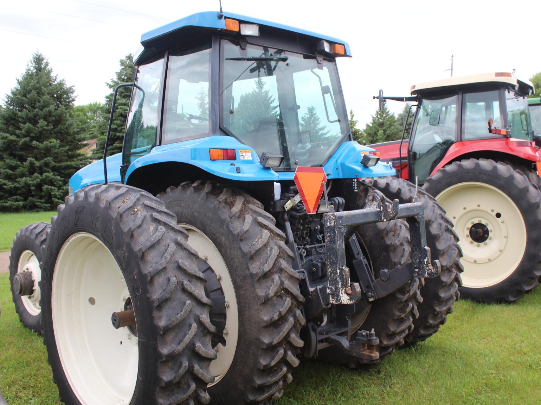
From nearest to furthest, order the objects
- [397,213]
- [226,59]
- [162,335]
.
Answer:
[162,335] < [397,213] < [226,59]

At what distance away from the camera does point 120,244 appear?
2.52 meters

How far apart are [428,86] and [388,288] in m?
4.64

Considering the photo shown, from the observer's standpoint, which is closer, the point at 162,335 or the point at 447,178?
the point at 162,335

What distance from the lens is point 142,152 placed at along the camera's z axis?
152 inches

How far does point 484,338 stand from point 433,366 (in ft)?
3.19

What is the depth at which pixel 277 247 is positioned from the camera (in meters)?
2.68

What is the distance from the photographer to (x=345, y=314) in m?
3.12

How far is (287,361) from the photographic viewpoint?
269 cm

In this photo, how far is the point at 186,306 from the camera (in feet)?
7.65

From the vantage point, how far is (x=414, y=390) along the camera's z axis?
10.7 ft

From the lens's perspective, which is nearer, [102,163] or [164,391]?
[164,391]

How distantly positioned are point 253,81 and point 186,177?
890 mm

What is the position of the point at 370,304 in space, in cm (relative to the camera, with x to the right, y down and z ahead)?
(78, 79, 346)

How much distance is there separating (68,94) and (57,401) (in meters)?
23.7

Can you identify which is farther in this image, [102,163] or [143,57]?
[102,163]

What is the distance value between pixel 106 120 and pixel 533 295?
20.1 metres

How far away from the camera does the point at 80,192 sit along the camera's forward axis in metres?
2.94

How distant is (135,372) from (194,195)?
1.17 meters

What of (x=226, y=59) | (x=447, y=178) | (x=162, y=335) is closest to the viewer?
(x=162, y=335)

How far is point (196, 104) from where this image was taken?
336 centimetres

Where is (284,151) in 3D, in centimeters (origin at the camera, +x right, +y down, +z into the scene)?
(11, -39, 342)

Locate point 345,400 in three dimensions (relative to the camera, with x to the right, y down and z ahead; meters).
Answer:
(0.54, 1.41, 3.19)
